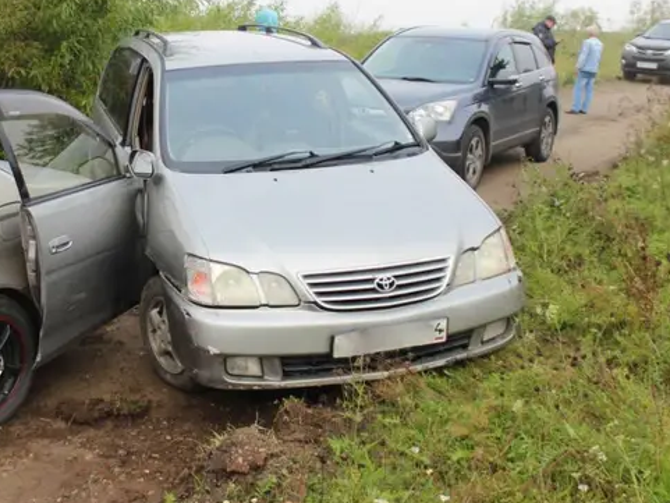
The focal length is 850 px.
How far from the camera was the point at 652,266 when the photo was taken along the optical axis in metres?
5.38

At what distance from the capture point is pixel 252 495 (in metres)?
3.40

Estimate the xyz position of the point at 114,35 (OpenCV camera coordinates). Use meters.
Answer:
(-1.75, -1.72, 6.60)

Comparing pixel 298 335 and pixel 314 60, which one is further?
pixel 314 60

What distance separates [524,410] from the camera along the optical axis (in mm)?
3885

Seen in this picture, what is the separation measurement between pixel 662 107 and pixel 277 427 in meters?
7.61

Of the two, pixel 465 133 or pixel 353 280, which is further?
pixel 465 133

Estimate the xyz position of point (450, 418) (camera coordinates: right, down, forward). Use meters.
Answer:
(0.51, 0.74, 3.86)

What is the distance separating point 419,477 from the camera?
349 cm

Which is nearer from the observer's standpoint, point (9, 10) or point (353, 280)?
point (353, 280)

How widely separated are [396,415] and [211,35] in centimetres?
331

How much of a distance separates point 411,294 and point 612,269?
2222 mm

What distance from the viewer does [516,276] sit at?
4.37 metres

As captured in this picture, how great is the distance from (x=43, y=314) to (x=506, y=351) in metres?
2.33

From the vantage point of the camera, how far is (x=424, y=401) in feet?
12.9

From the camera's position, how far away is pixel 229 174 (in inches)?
177

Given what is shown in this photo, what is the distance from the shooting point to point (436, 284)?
404cm

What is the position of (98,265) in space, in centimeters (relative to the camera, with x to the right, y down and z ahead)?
(-123, 7, 437)

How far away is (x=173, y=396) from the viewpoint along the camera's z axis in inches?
177

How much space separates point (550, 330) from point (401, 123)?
152cm

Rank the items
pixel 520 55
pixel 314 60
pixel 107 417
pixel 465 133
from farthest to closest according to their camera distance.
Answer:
pixel 520 55 > pixel 465 133 > pixel 314 60 > pixel 107 417

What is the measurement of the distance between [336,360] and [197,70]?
2.21m

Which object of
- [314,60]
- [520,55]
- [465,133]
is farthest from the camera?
[520,55]
